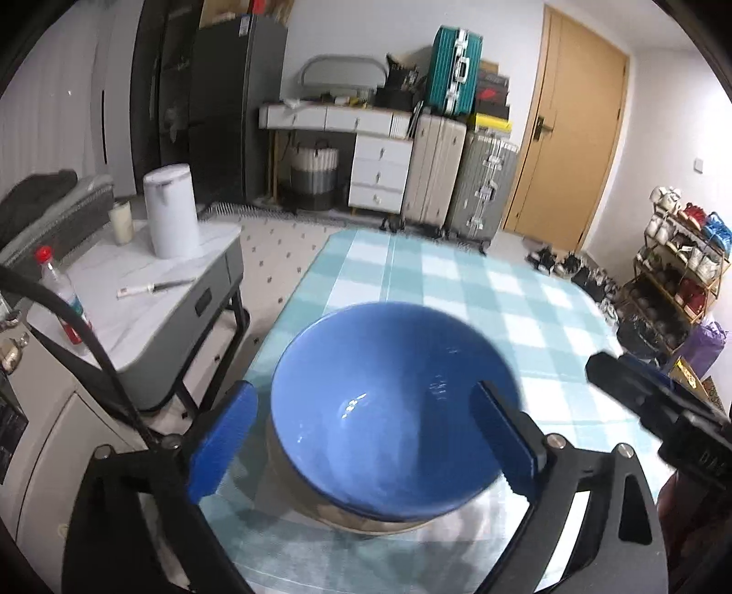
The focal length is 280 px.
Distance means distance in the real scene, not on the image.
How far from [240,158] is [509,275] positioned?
176.5 cm

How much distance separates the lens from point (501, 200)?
153.0 cm

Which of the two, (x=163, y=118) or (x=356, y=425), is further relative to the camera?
(x=163, y=118)

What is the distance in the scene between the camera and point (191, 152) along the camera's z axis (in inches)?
61.60

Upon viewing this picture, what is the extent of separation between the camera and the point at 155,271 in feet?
1.829

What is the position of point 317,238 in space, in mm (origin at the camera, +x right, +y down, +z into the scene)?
(-254, -359, 1513)

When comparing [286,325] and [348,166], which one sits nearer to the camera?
[286,325]

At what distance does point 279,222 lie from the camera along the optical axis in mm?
1628

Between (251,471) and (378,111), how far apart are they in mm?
1711

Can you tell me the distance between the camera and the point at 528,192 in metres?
1.875

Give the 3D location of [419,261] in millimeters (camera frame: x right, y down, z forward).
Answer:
(114, -84, 557)

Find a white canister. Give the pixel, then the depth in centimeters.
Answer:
[170, 210], 53.7 centimeters

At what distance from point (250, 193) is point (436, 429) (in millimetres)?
2003

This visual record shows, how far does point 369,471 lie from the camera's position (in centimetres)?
18.5

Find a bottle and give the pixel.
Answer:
(62,293)

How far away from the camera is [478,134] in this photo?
135.7 cm

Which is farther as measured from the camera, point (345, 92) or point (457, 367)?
point (345, 92)

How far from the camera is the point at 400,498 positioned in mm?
157

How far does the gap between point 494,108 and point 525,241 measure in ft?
3.771
